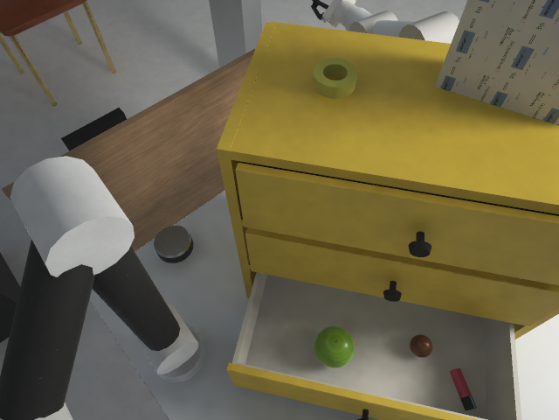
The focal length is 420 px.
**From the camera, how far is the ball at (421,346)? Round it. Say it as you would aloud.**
Thirty-one inches.

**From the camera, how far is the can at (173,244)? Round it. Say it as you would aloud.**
Thirty-seven inches.

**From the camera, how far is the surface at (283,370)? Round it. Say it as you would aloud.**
Thirty-two inches.

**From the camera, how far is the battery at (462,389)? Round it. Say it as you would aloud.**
Thirty inches.

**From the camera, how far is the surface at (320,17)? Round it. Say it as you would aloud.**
Forty-one inches.

